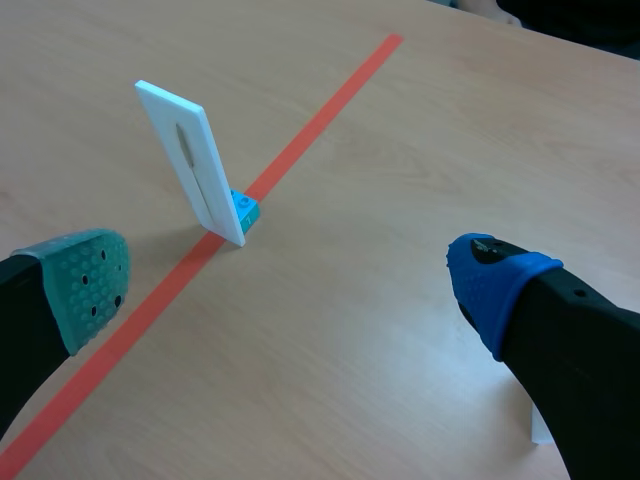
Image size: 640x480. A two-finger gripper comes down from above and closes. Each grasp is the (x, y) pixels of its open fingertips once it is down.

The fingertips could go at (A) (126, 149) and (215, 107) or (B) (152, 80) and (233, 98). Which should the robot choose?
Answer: A

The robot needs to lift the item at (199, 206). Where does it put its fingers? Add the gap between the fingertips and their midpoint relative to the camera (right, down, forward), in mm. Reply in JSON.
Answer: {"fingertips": [[159, 162], [208, 109]], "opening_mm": 51, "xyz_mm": [-89, -65, 245]}

